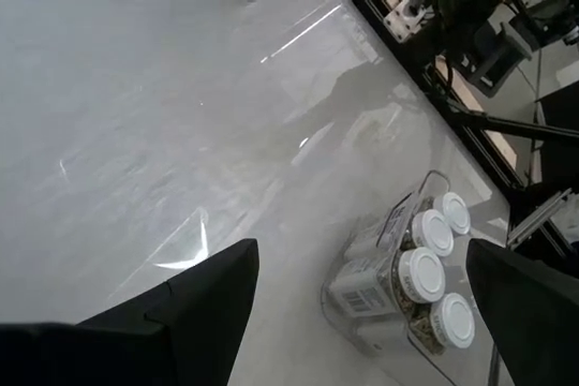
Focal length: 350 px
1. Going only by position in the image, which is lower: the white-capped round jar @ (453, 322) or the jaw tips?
The white-capped round jar @ (453, 322) is lower in the image.
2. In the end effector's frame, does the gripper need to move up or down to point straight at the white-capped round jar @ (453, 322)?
You'd move down.
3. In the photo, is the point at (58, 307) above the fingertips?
No.
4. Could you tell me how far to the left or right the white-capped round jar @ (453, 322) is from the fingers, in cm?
Around 8.6 cm right.
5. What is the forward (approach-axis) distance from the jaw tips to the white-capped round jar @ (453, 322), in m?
0.134 m.
